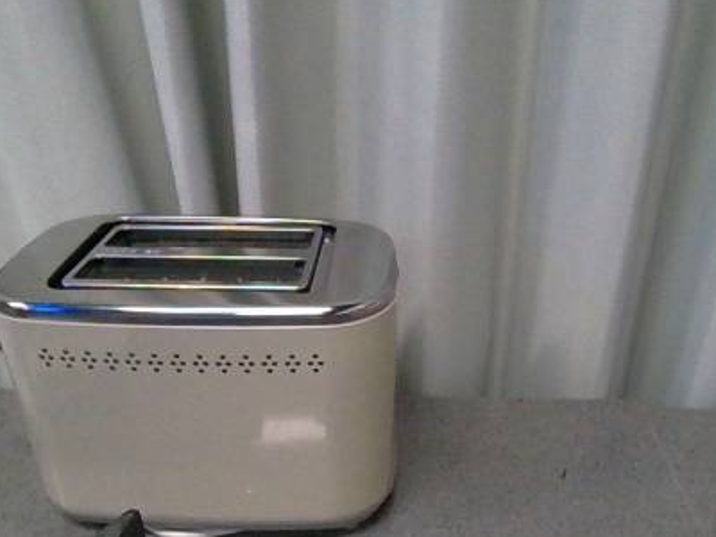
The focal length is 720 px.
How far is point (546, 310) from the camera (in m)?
0.644
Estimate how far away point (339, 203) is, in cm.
63.0
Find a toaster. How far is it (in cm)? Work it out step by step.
Position in the image: (204, 362)
Opposite edges: (11, 372), (394, 376)
Size in pixels = sqrt((394 - 11)^2 + (376 - 372)^2) = 383 px
Real size: about 23.6 cm
Distance from the camera = focal length * real size / size in pixels = 720 * 23.6 / 383 = 44.4 cm
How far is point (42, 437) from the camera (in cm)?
45.9
